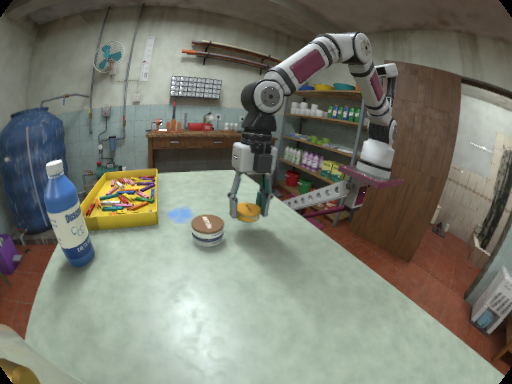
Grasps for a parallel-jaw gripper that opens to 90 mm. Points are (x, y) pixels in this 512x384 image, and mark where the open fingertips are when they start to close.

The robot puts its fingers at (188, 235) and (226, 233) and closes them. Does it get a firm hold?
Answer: Yes

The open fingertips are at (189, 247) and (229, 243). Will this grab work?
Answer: No

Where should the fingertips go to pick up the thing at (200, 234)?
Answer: [[188, 233], [227, 234]]

